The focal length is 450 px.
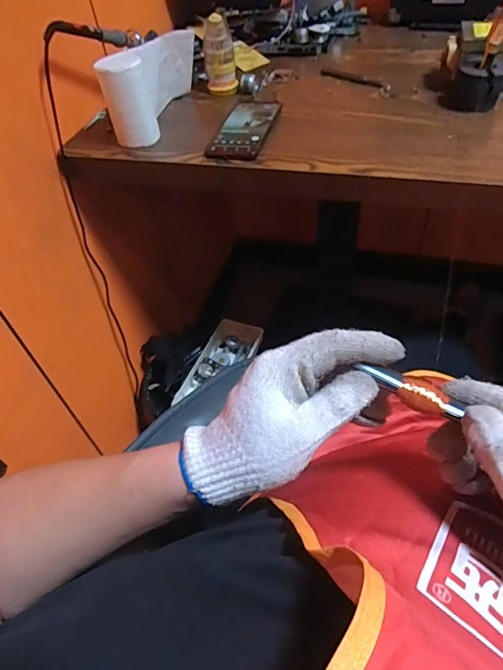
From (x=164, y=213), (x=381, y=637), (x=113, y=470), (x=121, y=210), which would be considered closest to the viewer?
(x=381, y=637)

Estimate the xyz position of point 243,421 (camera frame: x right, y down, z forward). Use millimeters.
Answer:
(-5, 57, 294)

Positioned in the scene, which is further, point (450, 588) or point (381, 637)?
point (450, 588)

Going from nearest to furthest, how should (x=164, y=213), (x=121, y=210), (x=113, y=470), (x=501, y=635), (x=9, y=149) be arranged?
(x=501, y=635) < (x=113, y=470) < (x=9, y=149) < (x=121, y=210) < (x=164, y=213)

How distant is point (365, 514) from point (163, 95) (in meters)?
0.665

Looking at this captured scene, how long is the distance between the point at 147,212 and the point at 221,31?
0.360m

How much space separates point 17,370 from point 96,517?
403 millimetres

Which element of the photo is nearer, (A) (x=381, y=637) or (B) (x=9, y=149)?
(A) (x=381, y=637)

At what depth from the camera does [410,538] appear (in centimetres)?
27.8

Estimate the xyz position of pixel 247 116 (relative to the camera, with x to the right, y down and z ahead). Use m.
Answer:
(-0.005, -0.314, 0.640)

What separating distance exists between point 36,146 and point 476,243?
1.076 meters

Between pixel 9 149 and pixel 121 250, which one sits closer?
pixel 9 149

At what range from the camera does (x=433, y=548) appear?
0.271 m

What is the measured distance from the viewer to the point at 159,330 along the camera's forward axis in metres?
1.147

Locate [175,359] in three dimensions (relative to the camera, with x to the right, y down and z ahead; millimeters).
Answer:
(-163, 51, 955)

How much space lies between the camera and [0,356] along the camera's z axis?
0.623 m

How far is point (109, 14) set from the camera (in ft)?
2.224

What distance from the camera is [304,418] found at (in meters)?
0.290

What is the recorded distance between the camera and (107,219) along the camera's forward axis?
836 millimetres

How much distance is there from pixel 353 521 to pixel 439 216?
3.681 ft

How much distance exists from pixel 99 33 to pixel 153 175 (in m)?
0.274

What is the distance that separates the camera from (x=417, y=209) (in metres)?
1.234

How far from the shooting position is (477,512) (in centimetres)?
31.4
